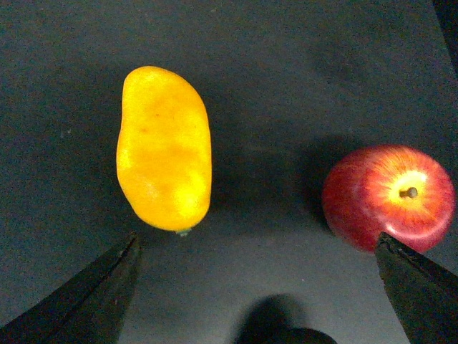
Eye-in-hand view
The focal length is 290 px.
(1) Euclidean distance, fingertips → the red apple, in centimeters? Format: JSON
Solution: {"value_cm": 11.6}
